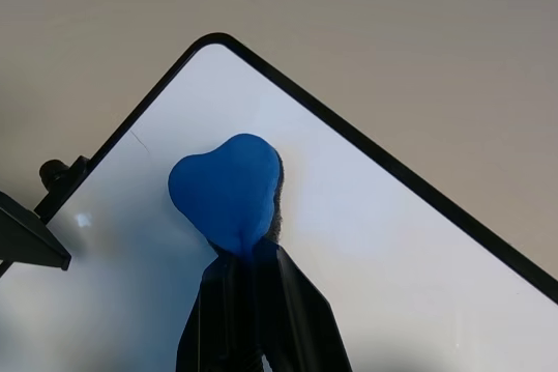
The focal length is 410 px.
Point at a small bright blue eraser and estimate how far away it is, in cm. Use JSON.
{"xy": [226, 190], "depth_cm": 14.0}
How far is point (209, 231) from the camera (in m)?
0.14
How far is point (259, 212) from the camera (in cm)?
13.3
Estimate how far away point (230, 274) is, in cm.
11.2
